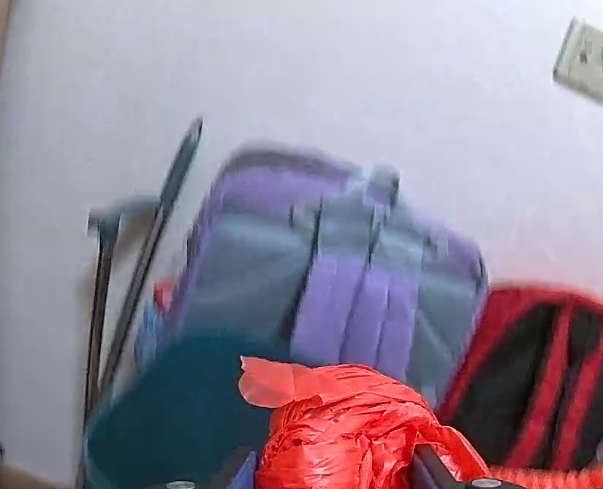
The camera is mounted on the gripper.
Does the spot at (177,15) appear closer to the camera than the spot at (250,433) in this picture?
No
Does the spot at (468,244) appear closer to the camera than the spot at (137,472) in this picture?
No
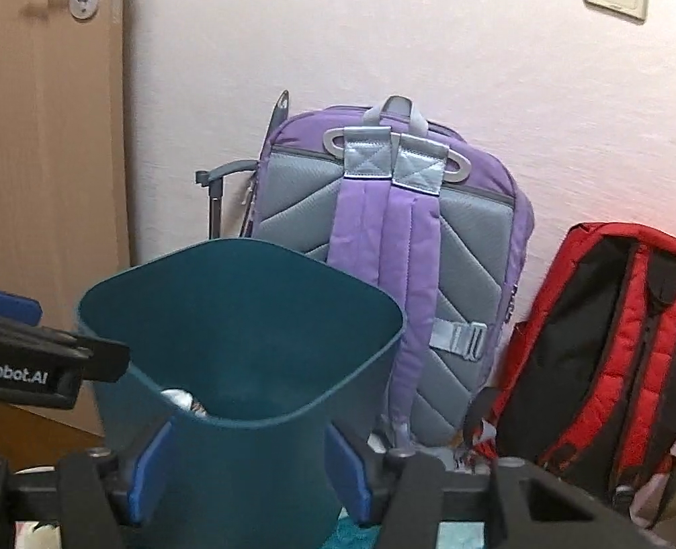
Does the spot at (137,31) appear closer to the camera than the spot at (397,123) in this picture?
No
Does the spot at (328,369) appear closer to the camera than the spot at (261,537) in this picture?
No
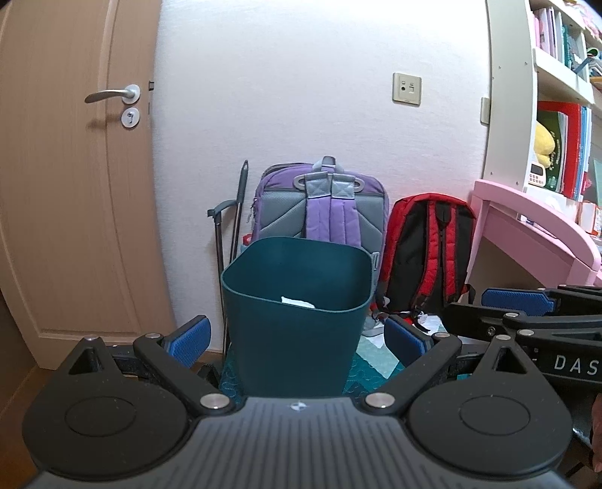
Does the spot at (227,278) appear closer to the camera than the spot at (224,106) in this picture?
Yes
Does the spot at (533,235) appear closer to the camera than the spot at (391,217) in this picture?
Yes
